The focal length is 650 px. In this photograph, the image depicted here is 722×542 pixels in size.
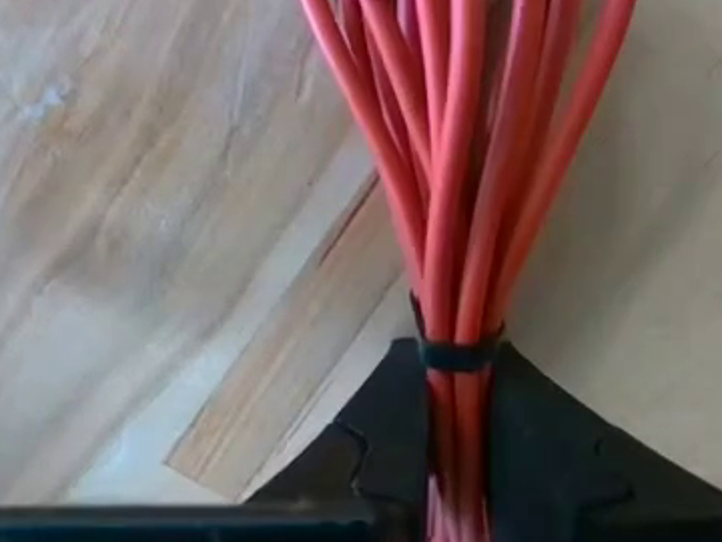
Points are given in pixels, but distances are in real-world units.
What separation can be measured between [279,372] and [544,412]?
0.044 meters

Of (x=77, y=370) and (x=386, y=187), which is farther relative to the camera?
(x=77, y=370)

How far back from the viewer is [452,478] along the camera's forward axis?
8.5 centimetres

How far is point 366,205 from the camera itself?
8.9cm

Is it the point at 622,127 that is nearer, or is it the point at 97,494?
the point at 622,127

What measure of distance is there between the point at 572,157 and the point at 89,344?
0.256ft

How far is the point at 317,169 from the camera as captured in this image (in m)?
0.088

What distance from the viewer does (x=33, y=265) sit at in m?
0.099

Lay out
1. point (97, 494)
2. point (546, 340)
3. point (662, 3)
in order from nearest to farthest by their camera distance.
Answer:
1. point (662, 3)
2. point (546, 340)
3. point (97, 494)

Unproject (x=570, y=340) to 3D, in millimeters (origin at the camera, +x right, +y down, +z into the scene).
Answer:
(31, 10, 95)

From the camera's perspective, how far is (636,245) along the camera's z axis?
87 millimetres

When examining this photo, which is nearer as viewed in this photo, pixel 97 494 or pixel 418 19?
pixel 418 19

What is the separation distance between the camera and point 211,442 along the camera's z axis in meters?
0.112

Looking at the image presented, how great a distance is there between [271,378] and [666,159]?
66 mm

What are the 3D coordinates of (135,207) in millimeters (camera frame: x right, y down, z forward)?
(-32, -9, 93)

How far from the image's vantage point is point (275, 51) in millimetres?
81

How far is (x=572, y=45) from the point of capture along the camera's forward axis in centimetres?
8.0

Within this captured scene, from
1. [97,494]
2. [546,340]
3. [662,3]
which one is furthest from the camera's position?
[97,494]

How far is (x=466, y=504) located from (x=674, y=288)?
0.042 metres

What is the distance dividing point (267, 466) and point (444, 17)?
0.078 meters

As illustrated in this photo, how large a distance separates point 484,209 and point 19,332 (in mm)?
76

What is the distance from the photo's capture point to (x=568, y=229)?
8.8 centimetres

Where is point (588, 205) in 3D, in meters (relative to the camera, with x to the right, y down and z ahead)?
(0.031, -0.009, 0.086)
